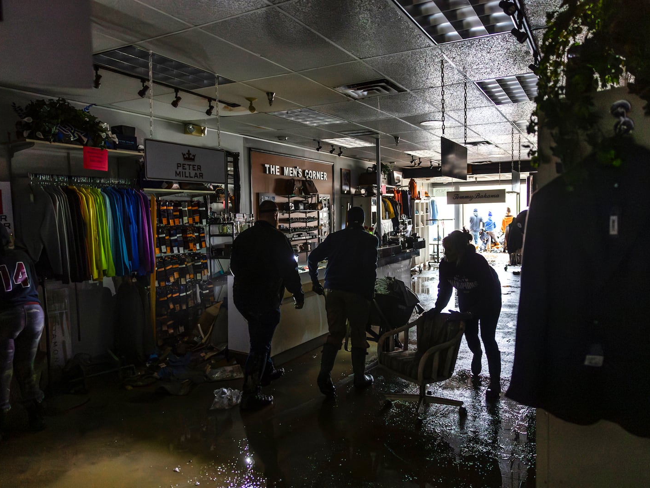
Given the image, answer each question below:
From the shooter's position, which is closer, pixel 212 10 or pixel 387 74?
pixel 212 10

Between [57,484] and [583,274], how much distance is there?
331 centimetres

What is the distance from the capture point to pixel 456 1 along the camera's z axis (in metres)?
3.03

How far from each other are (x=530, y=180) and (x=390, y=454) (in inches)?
289

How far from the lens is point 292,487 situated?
2.82m

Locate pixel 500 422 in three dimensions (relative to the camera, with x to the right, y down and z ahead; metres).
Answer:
(1.43, 1.45, 3.68)

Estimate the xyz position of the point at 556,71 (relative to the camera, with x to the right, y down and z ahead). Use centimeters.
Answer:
(82, -61, 161)

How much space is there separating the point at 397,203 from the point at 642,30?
1093cm

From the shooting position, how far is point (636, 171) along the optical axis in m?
1.52

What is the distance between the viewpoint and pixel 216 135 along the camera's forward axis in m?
7.10

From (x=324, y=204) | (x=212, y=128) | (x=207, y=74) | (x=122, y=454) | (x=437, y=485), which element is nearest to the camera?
(x=437, y=485)

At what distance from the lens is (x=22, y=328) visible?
3701 mm

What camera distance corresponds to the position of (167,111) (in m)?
5.85

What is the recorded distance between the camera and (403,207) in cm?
1300

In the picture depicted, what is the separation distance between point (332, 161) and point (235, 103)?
5271 mm

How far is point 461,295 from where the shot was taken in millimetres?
4042

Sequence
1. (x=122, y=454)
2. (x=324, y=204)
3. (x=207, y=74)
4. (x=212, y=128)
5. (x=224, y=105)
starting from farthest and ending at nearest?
(x=324, y=204), (x=212, y=128), (x=224, y=105), (x=207, y=74), (x=122, y=454)

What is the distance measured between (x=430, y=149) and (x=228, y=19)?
7.68m

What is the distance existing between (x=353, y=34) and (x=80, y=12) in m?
2.67

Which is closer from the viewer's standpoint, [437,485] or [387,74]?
[437,485]

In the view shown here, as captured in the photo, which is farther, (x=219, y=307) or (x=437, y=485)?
(x=219, y=307)

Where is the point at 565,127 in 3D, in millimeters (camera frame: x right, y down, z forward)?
(809, -390, 1520)

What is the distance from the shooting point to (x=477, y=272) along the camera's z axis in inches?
152
